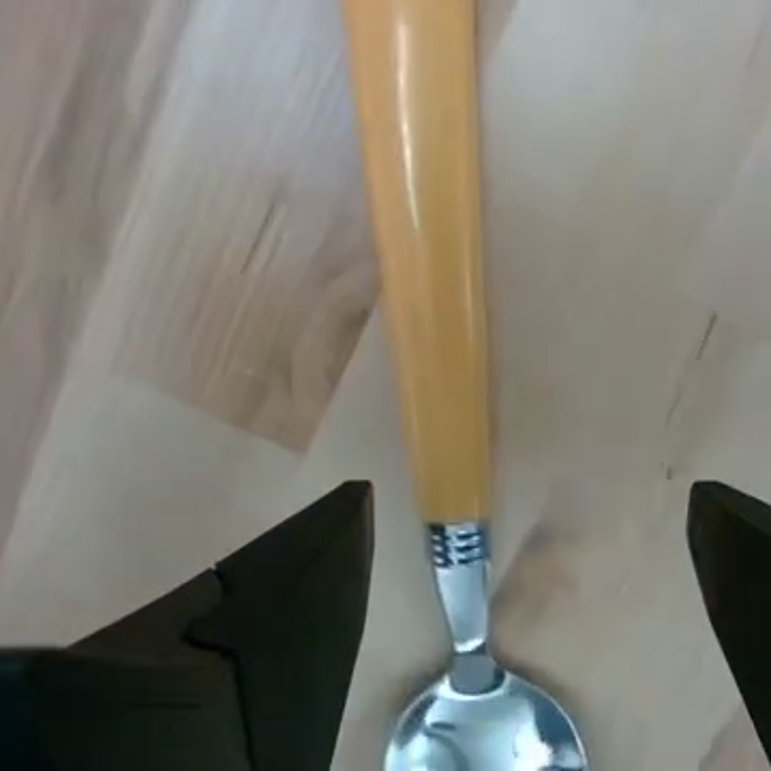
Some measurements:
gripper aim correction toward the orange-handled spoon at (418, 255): left by 0.02 metres and up by 0.04 metres
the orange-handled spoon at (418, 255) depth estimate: 0.11 metres
